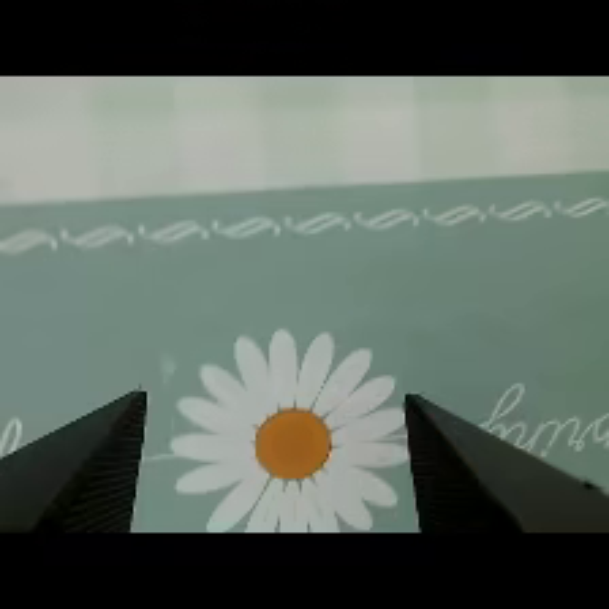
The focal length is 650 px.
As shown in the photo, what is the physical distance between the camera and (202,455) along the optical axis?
32.2 cm

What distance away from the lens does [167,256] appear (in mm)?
313

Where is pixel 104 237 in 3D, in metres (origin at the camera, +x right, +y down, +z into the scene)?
(-0.085, -0.037, 0.309)

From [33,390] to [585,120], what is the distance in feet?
1.009

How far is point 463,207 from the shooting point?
33.1cm

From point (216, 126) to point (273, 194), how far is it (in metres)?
0.042

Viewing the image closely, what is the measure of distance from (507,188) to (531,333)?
76 millimetres

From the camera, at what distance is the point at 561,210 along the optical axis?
33.9 cm

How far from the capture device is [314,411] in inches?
12.85

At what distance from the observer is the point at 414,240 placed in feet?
1.079

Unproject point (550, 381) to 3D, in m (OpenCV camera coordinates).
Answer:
(0.141, 0.035, 0.344)

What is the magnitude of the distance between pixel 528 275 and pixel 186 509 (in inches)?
8.31

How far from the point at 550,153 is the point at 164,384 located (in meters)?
0.228

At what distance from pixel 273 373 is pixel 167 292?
65 mm

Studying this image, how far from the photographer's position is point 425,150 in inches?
12.87

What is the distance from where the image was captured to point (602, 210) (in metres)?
0.342

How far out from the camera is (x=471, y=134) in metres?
0.330

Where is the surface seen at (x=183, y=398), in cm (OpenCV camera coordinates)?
(-4.9, 4.1, 31.9)
